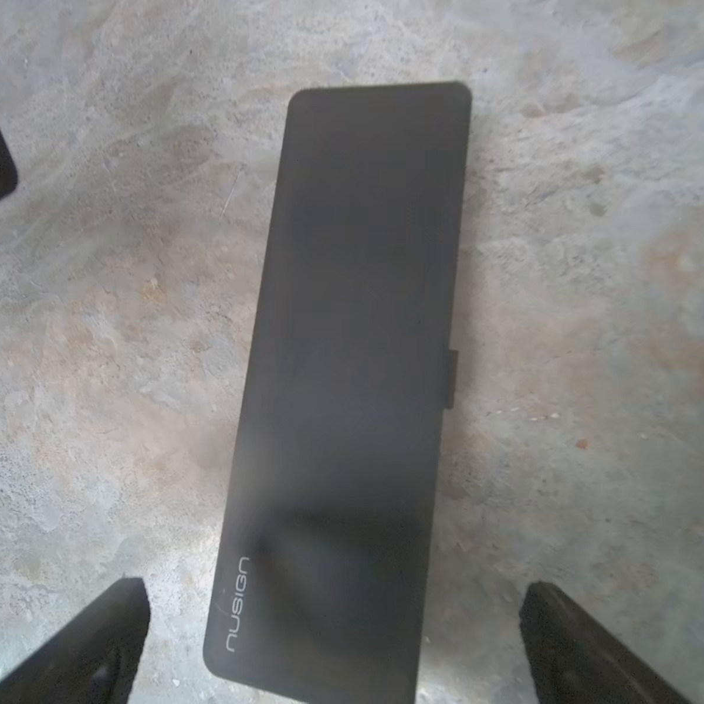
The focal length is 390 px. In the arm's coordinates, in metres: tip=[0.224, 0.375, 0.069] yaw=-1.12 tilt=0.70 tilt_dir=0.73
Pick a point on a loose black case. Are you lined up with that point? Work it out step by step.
Loose black case: pixel (352, 365)
Where the gripper would land if lowered straight down: (376, 558)
Error right in the image ≈ -0.007 m
Error up in the image ≈ 0.060 m
Image right, in the arm's axes = (cos(yaw), sin(yaw)) = (cos(-1.12), sin(-1.12)) = (0.436, -0.900)
Image up, in the arm's axes = (-sin(yaw), cos(yaw)) = (0.900, 0.436)
Move = error right × image right + error up × image up = -0.007 × (0.436, -0.900) + 0.060 × (0.900, 0.436) = (0.051, 0.032) m
New position = tip + move = (0.224, 0.375) + (0.051, 0.032) = (0.275, 0.407) m
Length of the move = √(0.051² + 0.032²) = 0.060 m
Lined up (within 0.02 m)? 0.060 ≥ 0.02, so no
